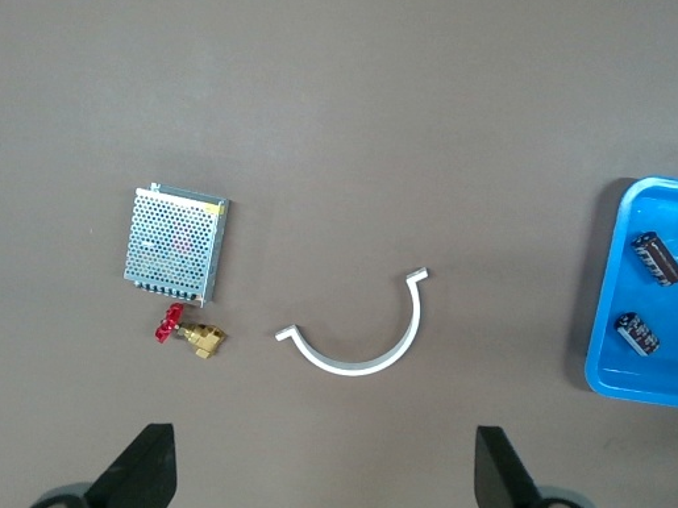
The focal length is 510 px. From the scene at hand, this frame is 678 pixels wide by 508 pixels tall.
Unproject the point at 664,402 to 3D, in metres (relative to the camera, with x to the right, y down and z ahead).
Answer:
(0.388, 0.177, 0.588)

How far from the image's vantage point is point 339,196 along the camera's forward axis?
0.614 meters

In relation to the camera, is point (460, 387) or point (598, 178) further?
point (460, 387)

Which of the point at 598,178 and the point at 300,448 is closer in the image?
the point at 598,178

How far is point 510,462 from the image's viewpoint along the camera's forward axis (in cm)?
12.4

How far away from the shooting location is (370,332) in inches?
24.97

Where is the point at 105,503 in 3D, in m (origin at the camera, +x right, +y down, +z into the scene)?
(-0.053, 0.056, 0.116)

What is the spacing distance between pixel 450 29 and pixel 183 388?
548 mm

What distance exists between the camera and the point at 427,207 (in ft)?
1.994

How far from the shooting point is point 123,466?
124 millimetres

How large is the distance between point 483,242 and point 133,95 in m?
0.454

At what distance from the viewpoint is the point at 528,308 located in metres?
0.616

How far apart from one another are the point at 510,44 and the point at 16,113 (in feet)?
1.942

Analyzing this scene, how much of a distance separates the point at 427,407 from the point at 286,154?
0.360 metres

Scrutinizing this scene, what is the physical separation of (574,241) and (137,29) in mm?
574

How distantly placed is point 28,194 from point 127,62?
0.205m

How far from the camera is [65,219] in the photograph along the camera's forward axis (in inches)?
25.31

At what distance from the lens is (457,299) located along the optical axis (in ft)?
2.035

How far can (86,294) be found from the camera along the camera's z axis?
654 millimetres

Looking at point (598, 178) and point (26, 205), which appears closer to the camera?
point (598, 178)

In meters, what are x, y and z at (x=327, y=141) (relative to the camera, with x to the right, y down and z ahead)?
(-0.014, -0.133, 0.606)
